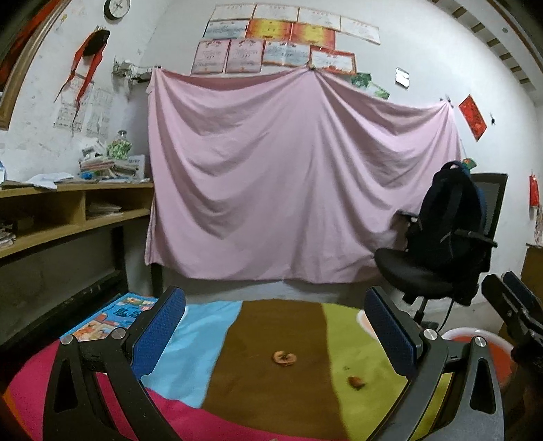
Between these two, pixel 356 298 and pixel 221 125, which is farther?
pixel 356 298

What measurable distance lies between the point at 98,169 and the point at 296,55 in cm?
116.2

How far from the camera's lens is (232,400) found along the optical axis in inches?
6.10

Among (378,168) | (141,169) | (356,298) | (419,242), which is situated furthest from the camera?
(356,298)

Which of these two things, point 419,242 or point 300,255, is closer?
point 419,242

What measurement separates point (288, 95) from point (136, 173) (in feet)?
2.852

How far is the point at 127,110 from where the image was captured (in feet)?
3.144

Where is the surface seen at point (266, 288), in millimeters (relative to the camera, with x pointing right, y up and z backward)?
(-28, -364, -1112)

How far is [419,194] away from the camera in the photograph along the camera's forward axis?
3.294 feet

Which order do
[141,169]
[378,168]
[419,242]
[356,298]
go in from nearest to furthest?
[419,242], [141,169], [378,168], [356,298]

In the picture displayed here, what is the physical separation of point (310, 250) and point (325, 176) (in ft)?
1.246

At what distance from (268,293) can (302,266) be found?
0.249 m

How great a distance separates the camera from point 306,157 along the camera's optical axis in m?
1.006

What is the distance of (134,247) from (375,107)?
1591mm

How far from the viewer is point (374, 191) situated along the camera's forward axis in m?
1.019

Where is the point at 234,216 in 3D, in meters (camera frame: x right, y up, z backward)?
(-0.175, 0.018, -1.008)

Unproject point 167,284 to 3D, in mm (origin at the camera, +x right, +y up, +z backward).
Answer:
(-609, -369, -1104)

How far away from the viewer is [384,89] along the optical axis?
3.135 ft

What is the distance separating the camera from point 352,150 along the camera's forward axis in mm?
994

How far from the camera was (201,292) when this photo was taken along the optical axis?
3.634 ft

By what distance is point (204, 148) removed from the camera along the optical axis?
37.31 inches

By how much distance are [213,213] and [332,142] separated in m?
0.683
